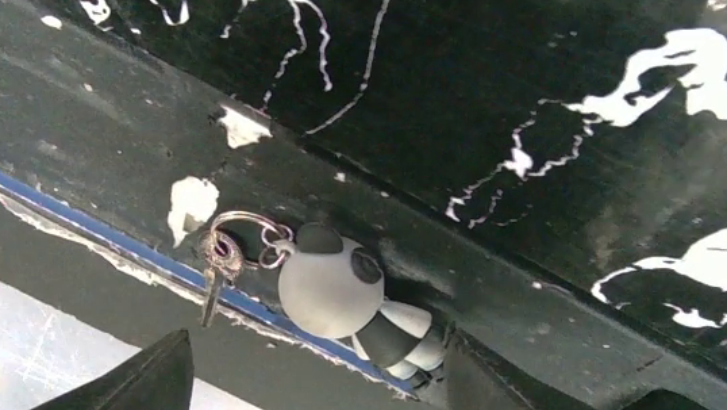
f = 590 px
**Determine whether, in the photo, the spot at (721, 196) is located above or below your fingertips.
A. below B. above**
B

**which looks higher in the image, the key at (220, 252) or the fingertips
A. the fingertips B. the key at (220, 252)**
B

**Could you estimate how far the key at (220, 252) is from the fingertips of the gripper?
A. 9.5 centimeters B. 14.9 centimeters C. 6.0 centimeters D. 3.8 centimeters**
D

